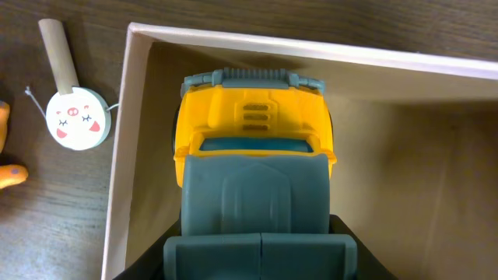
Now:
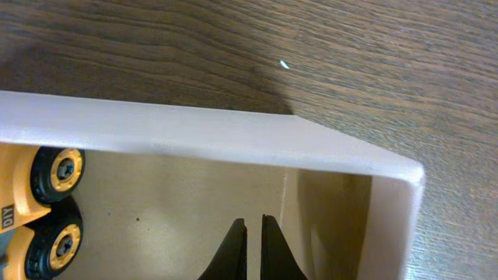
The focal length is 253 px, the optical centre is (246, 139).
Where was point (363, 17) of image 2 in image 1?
[486, 15]
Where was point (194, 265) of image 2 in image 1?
[341, 216]
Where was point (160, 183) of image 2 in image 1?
hidden
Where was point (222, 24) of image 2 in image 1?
[371, 26]
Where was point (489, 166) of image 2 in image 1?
out of view
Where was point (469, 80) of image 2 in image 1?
out of view
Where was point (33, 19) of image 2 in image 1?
[234, 28]
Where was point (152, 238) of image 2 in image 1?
hidden
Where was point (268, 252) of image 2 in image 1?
on the gripper
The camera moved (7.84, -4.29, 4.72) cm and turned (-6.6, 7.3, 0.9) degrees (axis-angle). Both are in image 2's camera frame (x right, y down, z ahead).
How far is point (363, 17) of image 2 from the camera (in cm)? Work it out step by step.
In image 1: (486, 15)
Lens distortion: small
Without the rotation = (486, 15) rotated by (6.6, -7.3, -0.9) degrees = (441, -11)
Shift in x = 441 - 363 = 78 px
Pixels from centre = 441 - 246 = 195 px
Depth = (focal length * move right - pixels from centre * move ahead) / shift = (253 * 7.84 - 195 * 4.72) / 78 = (1983.52 - 920.4) / 78 = 1063.12 / 78 = 13.6 cm
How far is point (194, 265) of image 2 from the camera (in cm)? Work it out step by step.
In image 1: (341, 216)
Lens distortion: small
Without the rotation = (341, 216) rotated by (6.6, -7.3, -0.9) degrees = (305, 182)
Shift in x = 305 - 194 = 111 px
Pixels from centre = 305 - 246 = 59 px
Depth = (focal length * move right - pixels from centre * move ahead) / shift = (253 * 7.84 - 59 * 4.72) / 111 = (1983.52 - 278.48) / 111 = 1705.04 / 111 = 15.4 cm
